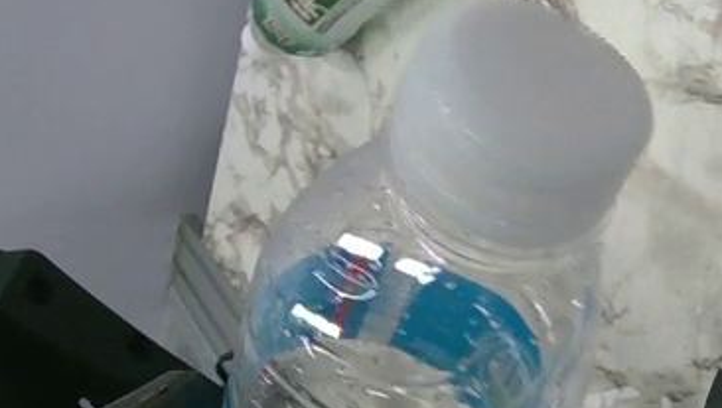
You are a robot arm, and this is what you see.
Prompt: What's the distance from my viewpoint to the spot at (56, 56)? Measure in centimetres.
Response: 69.6 centimetres

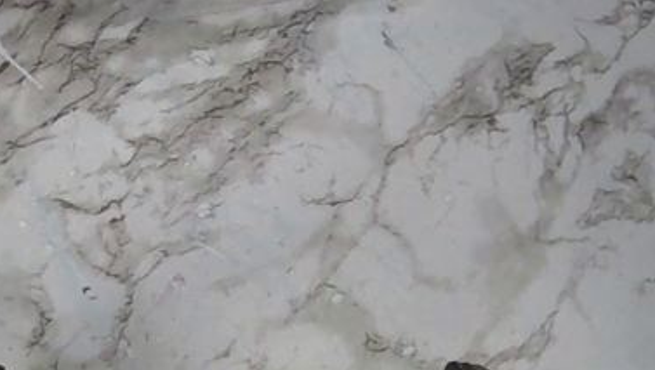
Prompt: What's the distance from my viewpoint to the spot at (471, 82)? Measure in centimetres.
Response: 41.0 centimetres

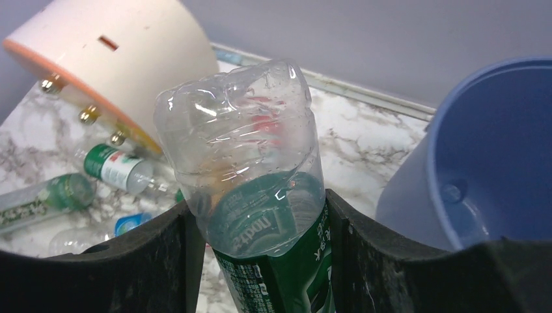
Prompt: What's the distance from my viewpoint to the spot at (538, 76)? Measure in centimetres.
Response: 26.4 centimetres

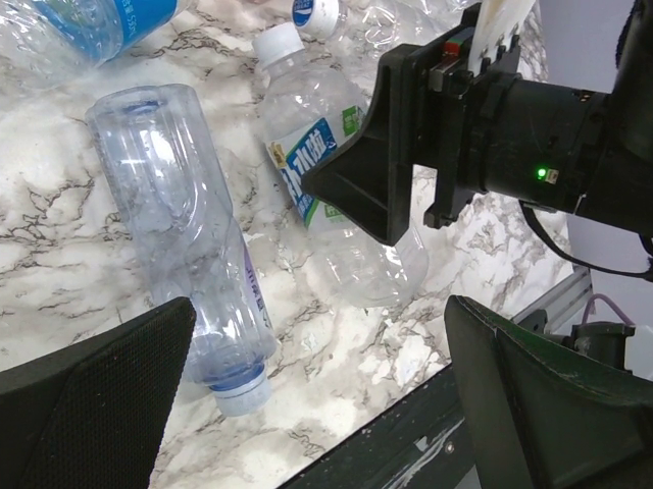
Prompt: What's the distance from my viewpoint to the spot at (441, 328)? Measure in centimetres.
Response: 45.7 centimetres

